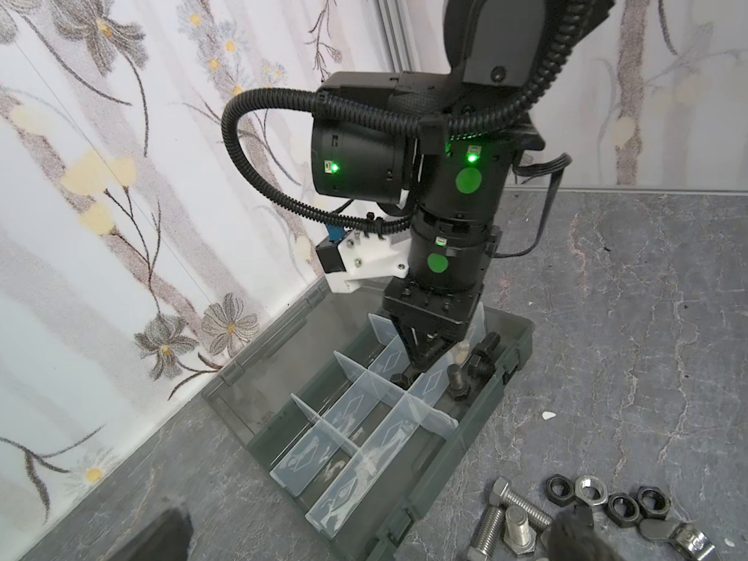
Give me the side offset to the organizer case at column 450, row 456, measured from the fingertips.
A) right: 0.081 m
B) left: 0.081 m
A) right: 0.081 m
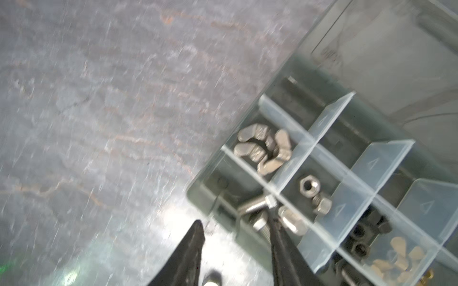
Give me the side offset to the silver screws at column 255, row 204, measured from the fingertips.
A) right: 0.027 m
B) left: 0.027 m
A) right: 0.027 m
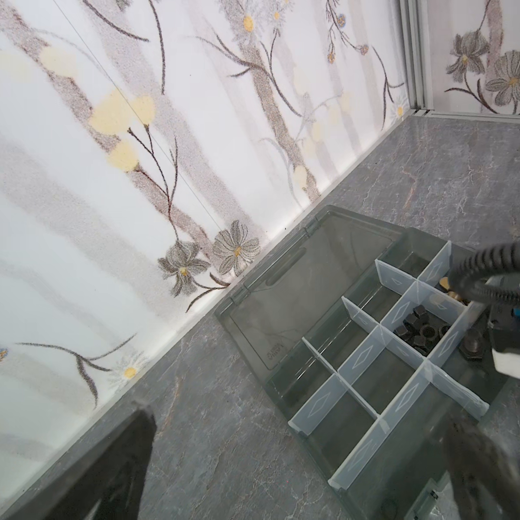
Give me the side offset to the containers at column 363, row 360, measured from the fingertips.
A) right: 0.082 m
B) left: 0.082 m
A) right: 0.082 m
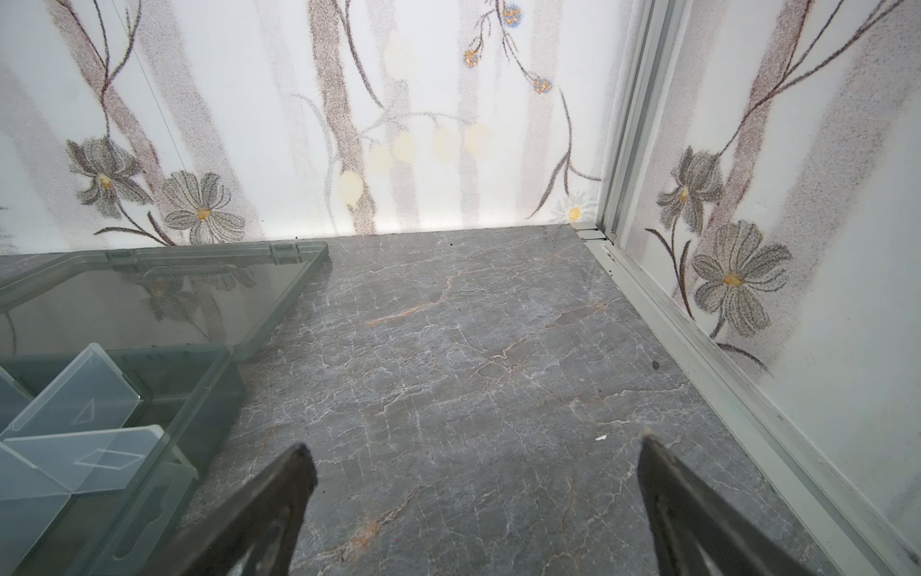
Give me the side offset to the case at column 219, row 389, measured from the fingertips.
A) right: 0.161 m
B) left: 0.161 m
B) left: 0.161 m
